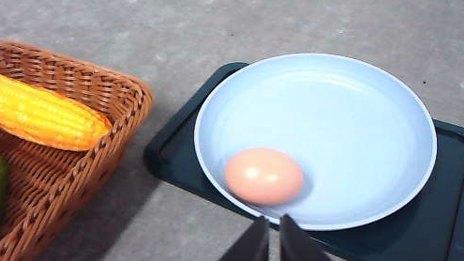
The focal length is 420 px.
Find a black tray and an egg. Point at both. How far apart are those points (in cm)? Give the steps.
Black tray: pixel (453, 220), depth ≈ 32.2 cm
Egg: pixel (265, 175), depth ≈ 30.3 cm
Offset across the image ≈ 14.6 cm
Depth offset = 32.2 - 30.3 = 1.9 cm
Straight-line distance = √(offset across the image² + depth offset²) = √(14.6² + 1.9²) = 14.7 cm
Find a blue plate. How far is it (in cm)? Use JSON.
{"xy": [358, 128], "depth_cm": 38.0}
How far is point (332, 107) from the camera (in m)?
0.40
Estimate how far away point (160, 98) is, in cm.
42.9
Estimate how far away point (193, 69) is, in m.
0.46
